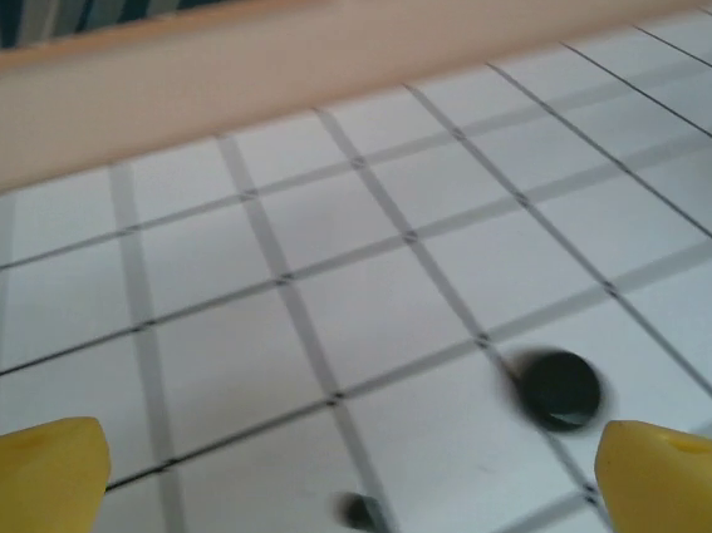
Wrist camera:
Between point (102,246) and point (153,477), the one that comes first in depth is point (153,477).
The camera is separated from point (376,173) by 16.8 inches.
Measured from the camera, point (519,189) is 16.0 inches away.
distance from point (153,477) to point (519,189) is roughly 13.1 inches
